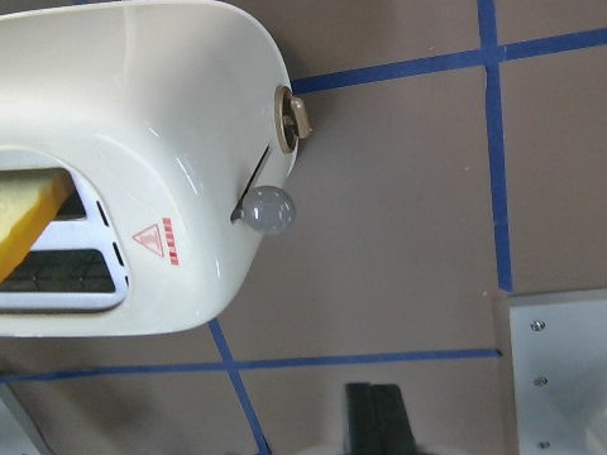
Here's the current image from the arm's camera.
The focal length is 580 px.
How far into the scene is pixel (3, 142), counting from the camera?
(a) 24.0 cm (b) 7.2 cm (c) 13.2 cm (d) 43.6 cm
a
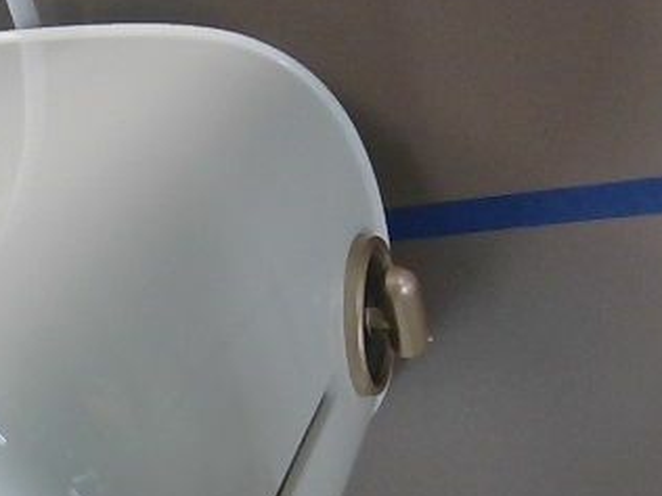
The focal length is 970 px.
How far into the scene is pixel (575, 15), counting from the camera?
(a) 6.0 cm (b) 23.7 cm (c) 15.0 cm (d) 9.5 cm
b
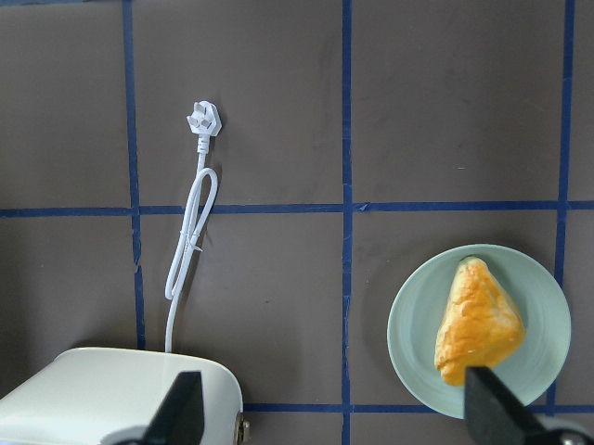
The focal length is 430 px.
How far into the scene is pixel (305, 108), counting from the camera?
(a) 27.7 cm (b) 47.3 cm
b
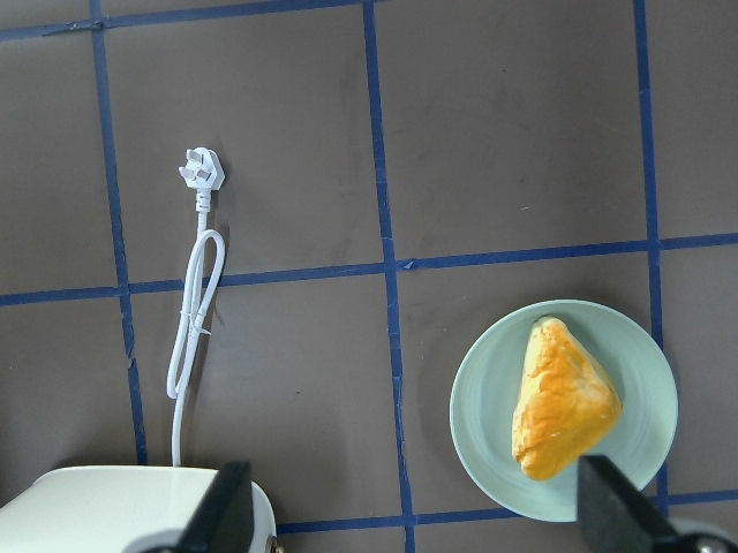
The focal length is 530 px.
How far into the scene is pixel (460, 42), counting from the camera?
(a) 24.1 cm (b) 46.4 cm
b
